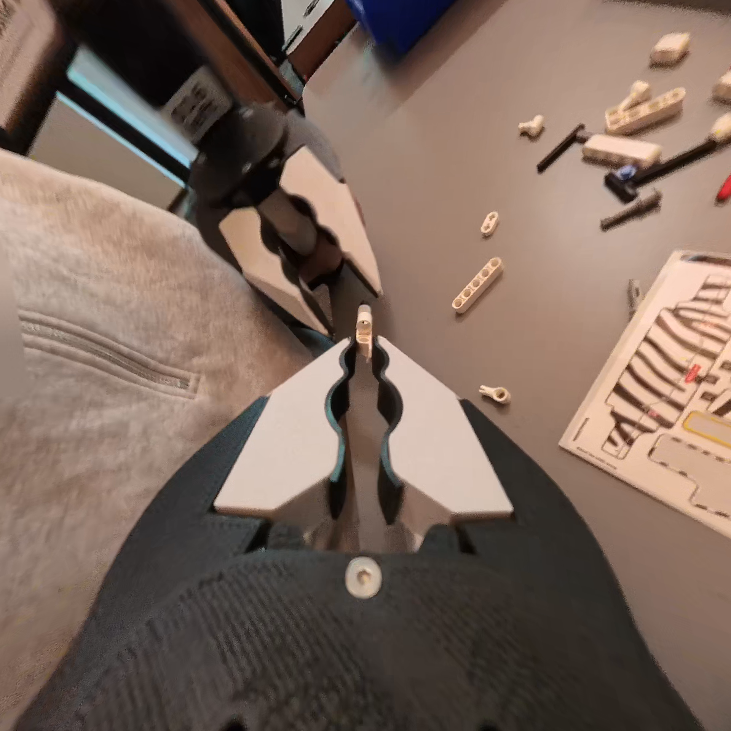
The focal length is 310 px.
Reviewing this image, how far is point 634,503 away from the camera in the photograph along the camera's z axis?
128 millimetres

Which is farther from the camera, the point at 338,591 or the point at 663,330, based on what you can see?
the point at 663,330

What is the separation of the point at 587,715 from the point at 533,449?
0.132 metres

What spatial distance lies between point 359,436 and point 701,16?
313mm

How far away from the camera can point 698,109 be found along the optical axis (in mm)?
158

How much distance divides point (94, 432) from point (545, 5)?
43.5 cm

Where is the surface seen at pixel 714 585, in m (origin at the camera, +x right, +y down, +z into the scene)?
(0.126, 0.079, 0.110)

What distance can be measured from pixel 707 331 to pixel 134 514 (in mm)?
284

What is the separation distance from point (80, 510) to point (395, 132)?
38.3cm

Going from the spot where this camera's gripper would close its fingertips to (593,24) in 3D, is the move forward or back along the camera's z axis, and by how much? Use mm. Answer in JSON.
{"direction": "forward", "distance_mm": 56}

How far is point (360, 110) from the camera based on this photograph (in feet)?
1.183

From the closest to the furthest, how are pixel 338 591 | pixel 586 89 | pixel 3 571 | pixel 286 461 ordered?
pixel 338 591
pixel 286 461
pixel 3 571
pixel 586 89

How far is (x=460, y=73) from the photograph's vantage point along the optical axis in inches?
10.84

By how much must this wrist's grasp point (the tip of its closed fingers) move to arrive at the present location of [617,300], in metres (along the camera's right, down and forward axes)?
(0.127, -0.018, 0.001)

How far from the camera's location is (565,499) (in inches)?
2.61

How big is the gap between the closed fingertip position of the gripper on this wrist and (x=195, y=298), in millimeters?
155

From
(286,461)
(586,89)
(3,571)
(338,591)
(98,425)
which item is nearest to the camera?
(338,591)

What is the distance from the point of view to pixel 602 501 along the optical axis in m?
0.134

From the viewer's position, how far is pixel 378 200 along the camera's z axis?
290 mm

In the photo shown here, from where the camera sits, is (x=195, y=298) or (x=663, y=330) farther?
(x=195, y=298)

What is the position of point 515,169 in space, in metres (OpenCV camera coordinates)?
(0.104, -0.136, 0.212)

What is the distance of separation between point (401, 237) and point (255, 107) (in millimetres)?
131

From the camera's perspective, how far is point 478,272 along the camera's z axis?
20.5cm

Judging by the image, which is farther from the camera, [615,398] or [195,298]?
[195,298]

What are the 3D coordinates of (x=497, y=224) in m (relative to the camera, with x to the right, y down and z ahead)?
(0.089, -0.095, 0.207)

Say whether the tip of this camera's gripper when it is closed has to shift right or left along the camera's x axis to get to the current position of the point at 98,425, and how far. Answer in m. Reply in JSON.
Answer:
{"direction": "left", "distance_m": 0.147}

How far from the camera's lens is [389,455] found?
0.076m
